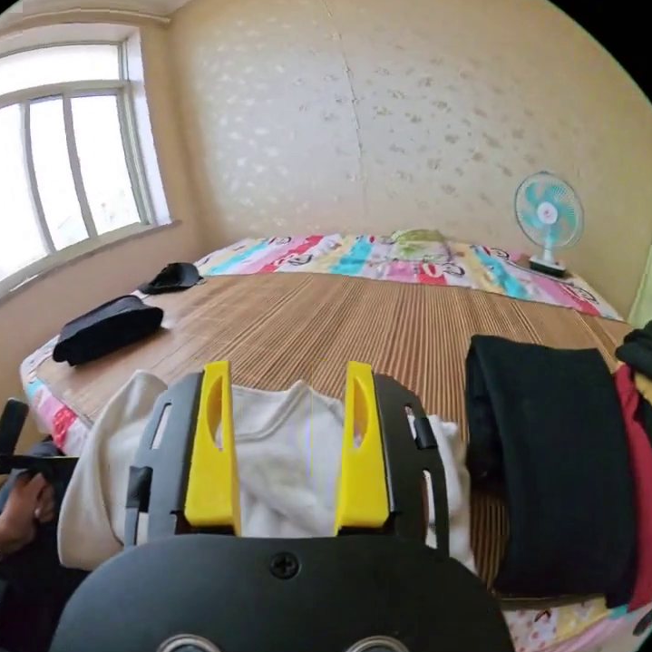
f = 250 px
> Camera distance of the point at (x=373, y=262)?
Approximately 108.6 cm.
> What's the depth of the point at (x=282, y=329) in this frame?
The camera is 57.7 cm from the point at (x=282, y=329).
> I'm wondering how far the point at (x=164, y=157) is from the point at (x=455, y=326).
My estimate is 206.7 cm.
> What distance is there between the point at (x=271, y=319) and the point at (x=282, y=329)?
About 6.7 cm.
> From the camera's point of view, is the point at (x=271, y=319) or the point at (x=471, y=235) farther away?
I think the point at (x=471, y=235).
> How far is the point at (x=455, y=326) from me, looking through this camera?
56.3 cm.
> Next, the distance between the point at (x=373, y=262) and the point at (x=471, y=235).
Estimated: 71.9 cm.
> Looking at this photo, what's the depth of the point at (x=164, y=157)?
That's 140.5 cm.
